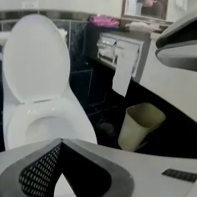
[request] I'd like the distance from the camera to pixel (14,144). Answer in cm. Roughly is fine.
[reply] 36
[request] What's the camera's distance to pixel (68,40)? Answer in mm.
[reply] 752
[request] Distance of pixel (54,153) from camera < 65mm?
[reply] no
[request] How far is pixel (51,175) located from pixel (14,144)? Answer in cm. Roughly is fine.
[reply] 39
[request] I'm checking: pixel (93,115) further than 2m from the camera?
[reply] no
